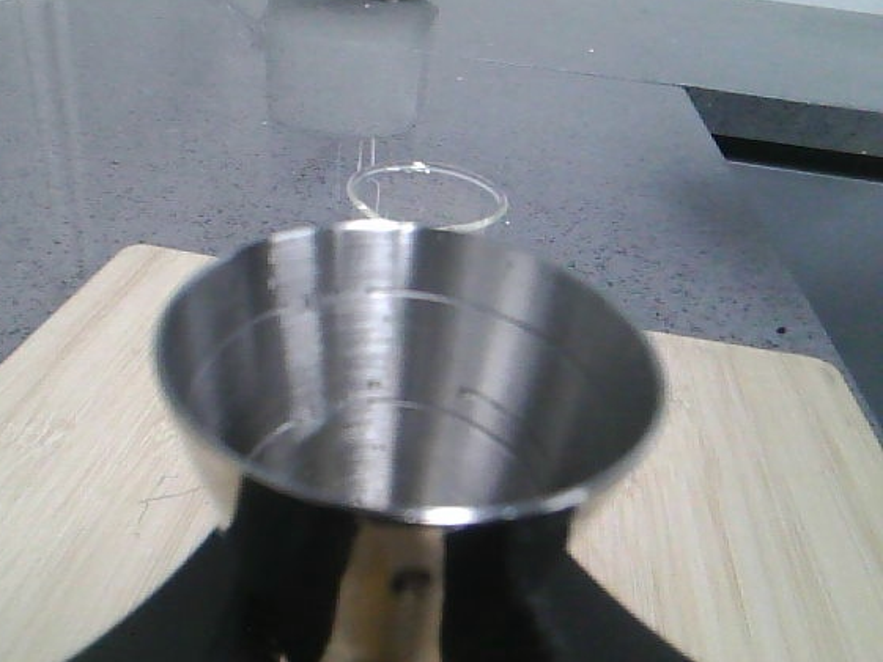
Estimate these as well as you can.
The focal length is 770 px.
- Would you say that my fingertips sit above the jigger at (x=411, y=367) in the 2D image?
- No.
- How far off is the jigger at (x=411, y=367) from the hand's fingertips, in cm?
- Roughly 3.0 cm.
